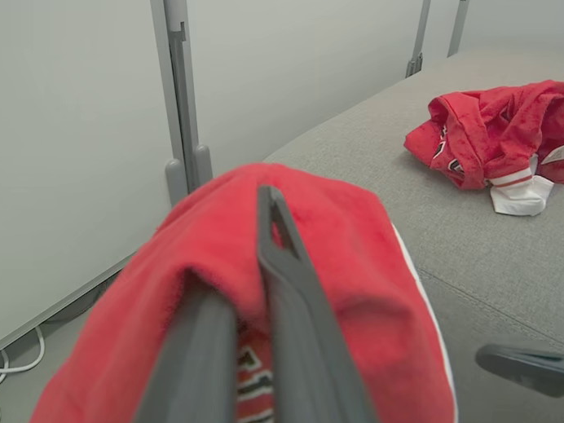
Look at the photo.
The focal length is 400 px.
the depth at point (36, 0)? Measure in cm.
About 48.7cm.
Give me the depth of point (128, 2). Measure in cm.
It's roughly 59.0cm from the lens.
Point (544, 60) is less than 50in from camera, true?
yes
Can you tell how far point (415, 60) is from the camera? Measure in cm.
It's roughly 152.8cm from the lens.
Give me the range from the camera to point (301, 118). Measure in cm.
Estimated at 111.3cm.
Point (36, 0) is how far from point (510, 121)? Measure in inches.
24.5in or so.
